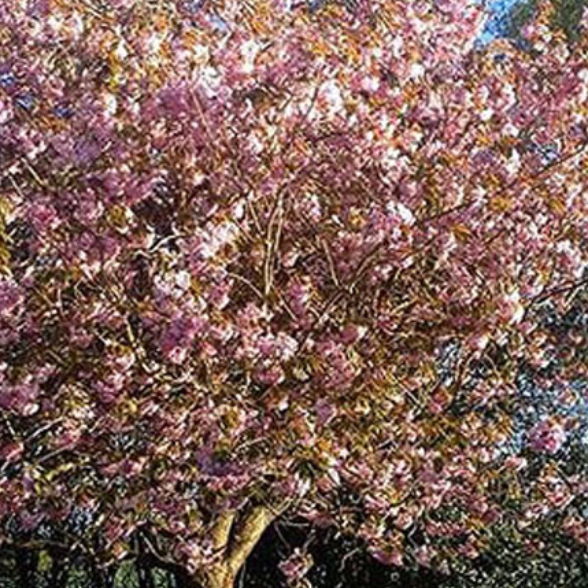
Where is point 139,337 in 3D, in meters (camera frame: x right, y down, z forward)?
(-0.83, 0.24, 7.00)

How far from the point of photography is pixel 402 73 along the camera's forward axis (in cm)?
797

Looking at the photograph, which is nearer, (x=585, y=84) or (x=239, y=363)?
(x=239, y=363)

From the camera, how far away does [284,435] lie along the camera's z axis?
6.97 metres

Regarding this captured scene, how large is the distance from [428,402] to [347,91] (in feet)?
6.70

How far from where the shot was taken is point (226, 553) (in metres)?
9.55

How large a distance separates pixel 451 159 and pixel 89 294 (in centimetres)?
219

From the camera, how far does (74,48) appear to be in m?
7.38

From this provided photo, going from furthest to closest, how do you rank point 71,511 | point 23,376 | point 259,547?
point 259,547, point 71,511, point 23,376

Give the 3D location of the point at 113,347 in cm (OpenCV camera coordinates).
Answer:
(-92, 27, 662)

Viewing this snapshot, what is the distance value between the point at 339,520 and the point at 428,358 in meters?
1.40

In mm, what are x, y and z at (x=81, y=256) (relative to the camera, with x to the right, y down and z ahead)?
(-1109, -194, 6780)

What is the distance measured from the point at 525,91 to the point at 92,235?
11.4 feet

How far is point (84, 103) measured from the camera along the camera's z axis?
6.91 metres

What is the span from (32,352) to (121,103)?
1411 mm

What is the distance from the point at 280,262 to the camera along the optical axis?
756cm

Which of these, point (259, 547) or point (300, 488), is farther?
point (259, 547)

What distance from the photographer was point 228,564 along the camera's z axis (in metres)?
9.55

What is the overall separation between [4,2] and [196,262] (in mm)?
2207

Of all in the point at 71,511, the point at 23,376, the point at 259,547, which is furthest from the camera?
the point at 259,547

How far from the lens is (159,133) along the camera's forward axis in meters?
7.05

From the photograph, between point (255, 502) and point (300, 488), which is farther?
point (255, 502)

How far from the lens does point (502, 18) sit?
17.0 meters
